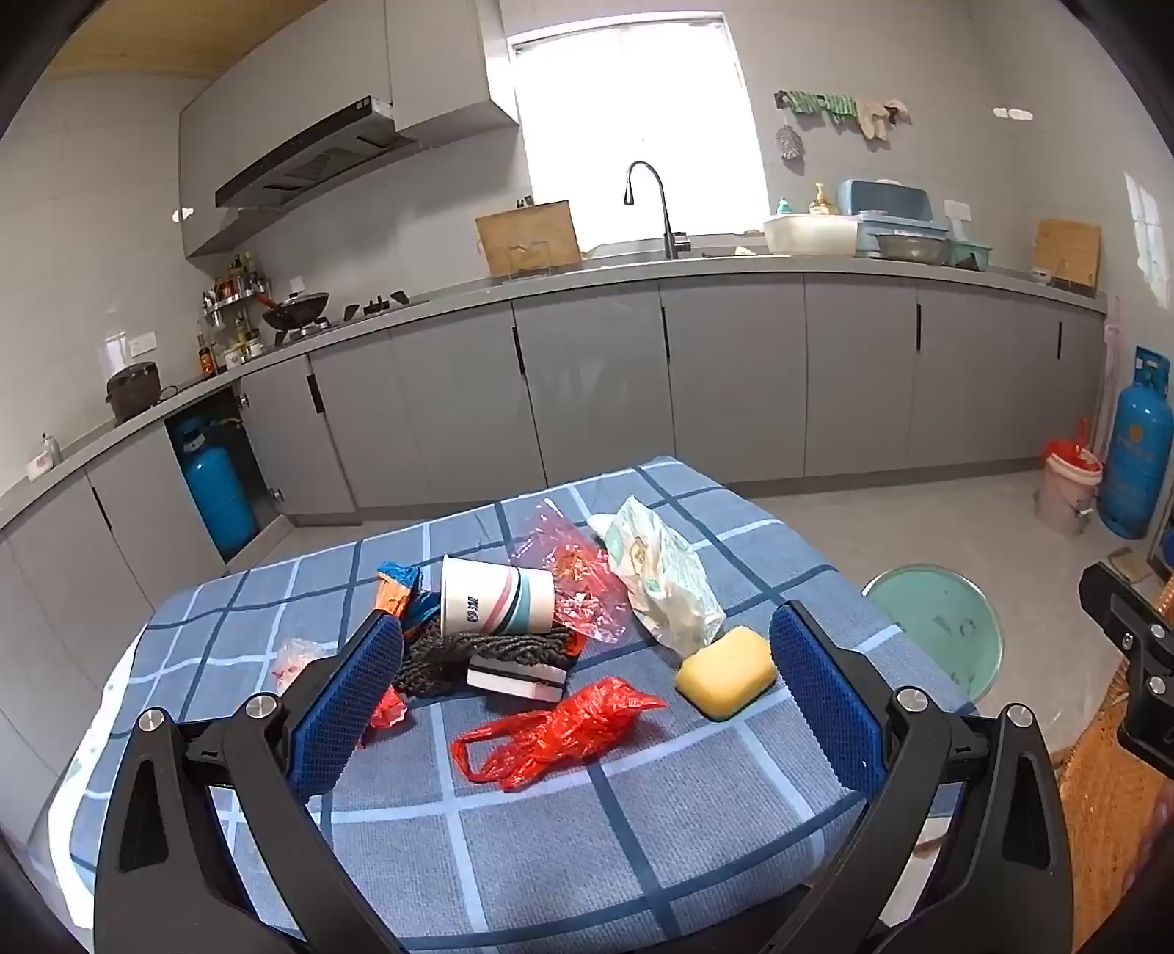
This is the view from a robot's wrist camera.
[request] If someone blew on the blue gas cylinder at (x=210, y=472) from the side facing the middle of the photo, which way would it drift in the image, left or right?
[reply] Left.
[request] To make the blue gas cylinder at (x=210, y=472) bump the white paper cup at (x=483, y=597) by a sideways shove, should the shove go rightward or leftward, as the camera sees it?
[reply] Rightward.
